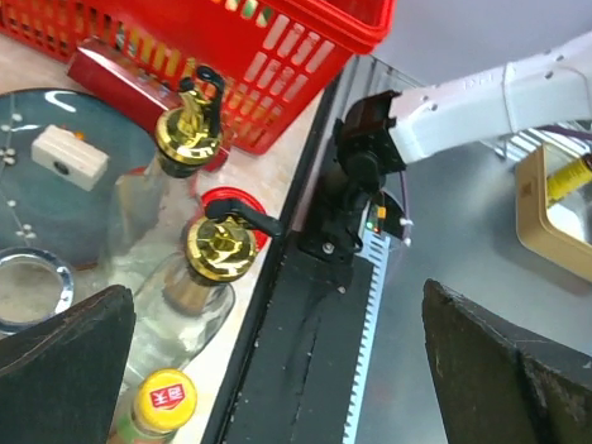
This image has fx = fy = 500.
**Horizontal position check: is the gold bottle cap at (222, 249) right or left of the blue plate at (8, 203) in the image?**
Right.

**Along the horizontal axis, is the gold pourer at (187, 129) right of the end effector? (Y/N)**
N.

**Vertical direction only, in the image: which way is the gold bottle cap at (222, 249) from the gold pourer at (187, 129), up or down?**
Down.

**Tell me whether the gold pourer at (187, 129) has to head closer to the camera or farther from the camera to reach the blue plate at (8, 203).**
Farther.

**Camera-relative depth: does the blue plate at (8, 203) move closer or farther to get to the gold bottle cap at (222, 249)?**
Closer.

